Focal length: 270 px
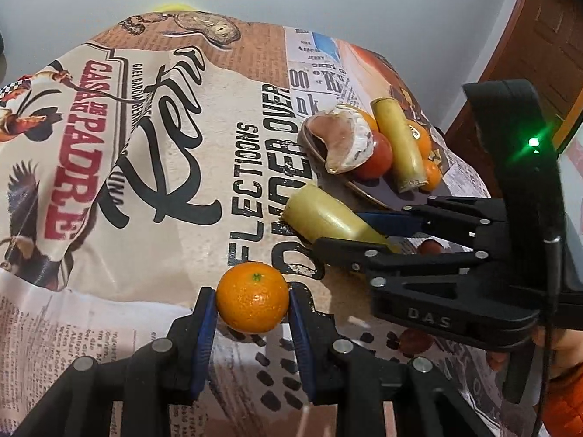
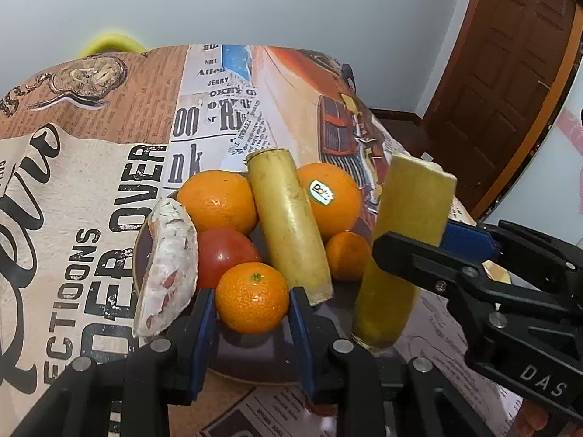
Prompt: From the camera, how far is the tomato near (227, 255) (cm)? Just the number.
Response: 14.9

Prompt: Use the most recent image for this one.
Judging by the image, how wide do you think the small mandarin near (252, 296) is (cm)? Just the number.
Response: 3.1

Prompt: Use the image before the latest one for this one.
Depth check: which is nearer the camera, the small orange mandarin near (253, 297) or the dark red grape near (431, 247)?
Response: small orange mandarin

